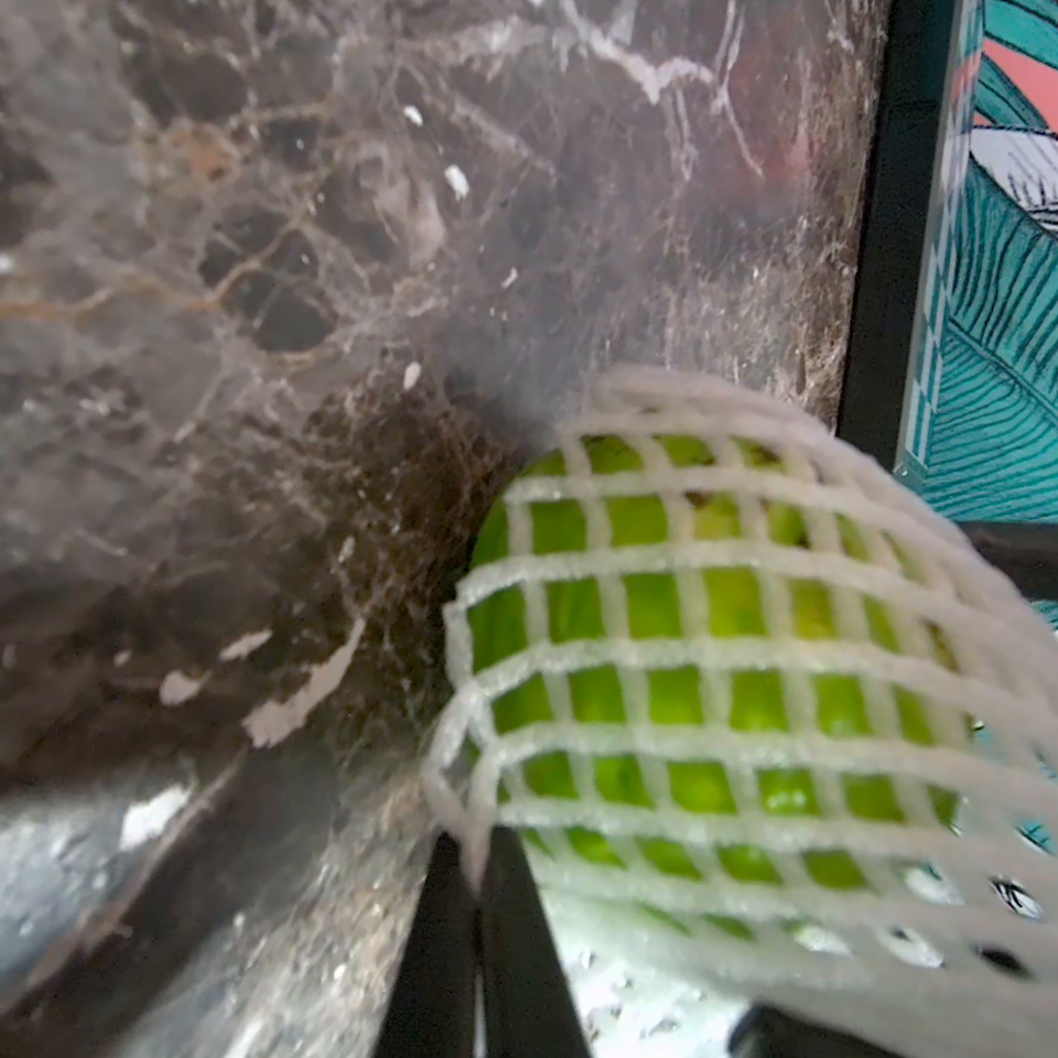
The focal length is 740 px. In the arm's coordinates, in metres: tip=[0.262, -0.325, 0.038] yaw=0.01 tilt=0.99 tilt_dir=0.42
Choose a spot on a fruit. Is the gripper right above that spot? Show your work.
Fruit: at (716, 678)
Spot straight below the gripper: (350, 805)
Gap right in the picture ≈ 0.012 m
Gap up in the picture ≈ 0.026 m
Picture right, in the arm's axes = (cos(yaw), sin(yaw)) = (cos(0.01), sin(0.01)) = (1.000, 0.010)
Picture up, in the arm's axes = (-sin(yaw), cos(yaw)) = (-0.010, 1.000)
Move = gap right * picture right + gap up * picture up = 0.012 * (1.000, 0.010) + 0.026 * (-0.010, 1.000) = (0.012, 0.026) m
Target = tip + move = (0.262, -0.325) + (0.012, 0.026) = (0.274, -0.299) m
Distance to move = sqrt(0.012^2 + 0.026^2) = 0.029 m
Lined up (within 0.02 m)? 0.029 >= 0.02, so no
